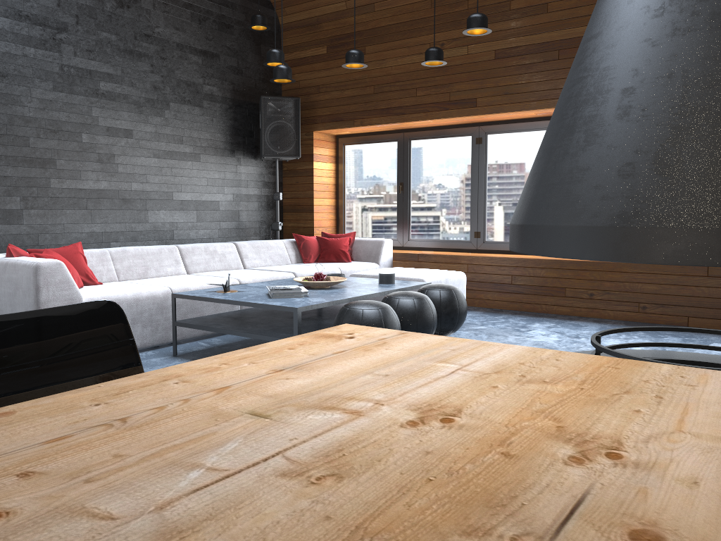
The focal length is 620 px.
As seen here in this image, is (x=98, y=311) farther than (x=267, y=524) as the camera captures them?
Yes

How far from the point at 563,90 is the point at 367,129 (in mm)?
5608

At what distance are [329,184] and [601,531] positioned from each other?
24.7 ft

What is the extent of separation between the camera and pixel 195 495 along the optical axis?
55 cm

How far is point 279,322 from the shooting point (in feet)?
13.7

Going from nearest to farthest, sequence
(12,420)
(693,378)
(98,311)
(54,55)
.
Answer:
(12,420) < (693,378) < (98,311) < (54,55)

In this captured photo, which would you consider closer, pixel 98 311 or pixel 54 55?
pixel 98 311

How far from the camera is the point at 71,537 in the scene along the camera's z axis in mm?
479

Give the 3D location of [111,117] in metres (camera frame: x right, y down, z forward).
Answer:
(-2.35, -1.43, 5.90)

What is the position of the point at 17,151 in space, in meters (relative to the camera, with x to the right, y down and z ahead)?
(-2.86, -0.98, 5.21)

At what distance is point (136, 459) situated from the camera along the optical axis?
629mm

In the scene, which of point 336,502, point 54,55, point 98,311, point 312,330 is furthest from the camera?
point 54,55

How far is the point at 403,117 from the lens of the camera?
22.4 ft

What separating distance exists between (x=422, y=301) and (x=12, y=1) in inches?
165

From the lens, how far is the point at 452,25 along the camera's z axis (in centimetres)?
642

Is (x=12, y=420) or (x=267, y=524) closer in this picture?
(x=267, y=524)

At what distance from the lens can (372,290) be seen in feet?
14.4

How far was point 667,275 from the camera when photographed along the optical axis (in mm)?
5432

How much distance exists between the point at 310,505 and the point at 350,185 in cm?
745

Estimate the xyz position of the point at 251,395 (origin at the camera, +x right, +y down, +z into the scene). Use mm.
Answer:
(-148, 172, 850)

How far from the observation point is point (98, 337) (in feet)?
3.39

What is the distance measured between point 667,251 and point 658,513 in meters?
1.09

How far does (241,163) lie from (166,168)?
107 centimetres
